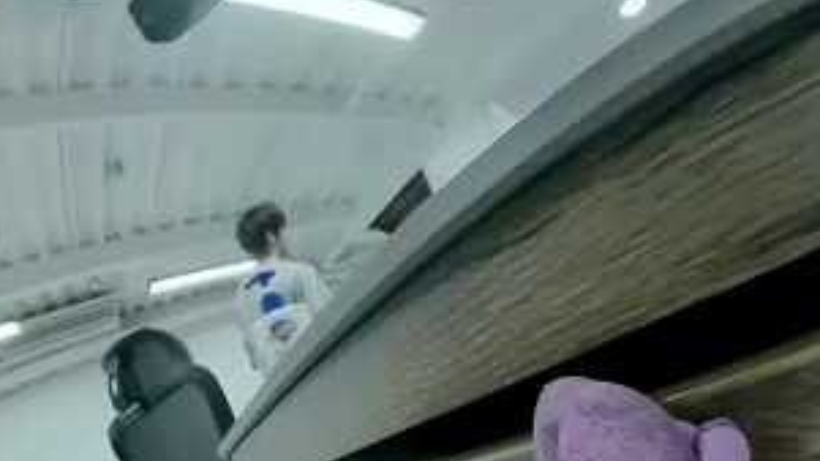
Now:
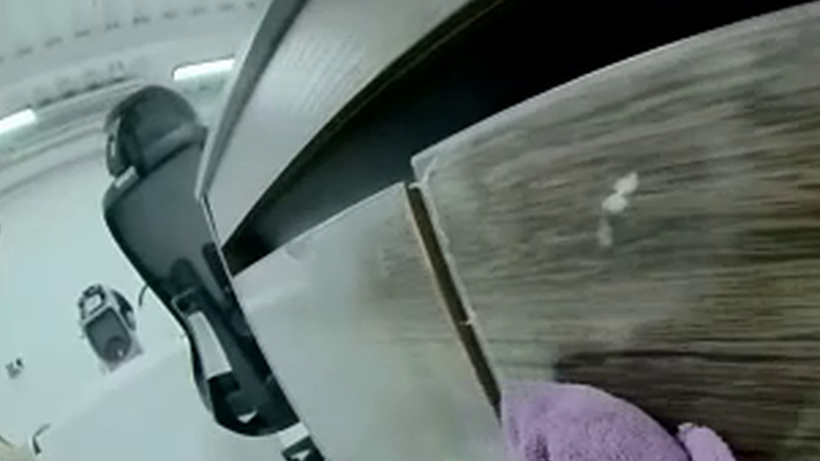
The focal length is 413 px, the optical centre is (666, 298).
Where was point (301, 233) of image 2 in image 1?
out of view
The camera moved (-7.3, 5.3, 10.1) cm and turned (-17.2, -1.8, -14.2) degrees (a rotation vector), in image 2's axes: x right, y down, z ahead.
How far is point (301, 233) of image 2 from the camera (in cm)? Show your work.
Match in image 1: out of view, so can't triangulate
Depth by eye ≈ 17.7 cm
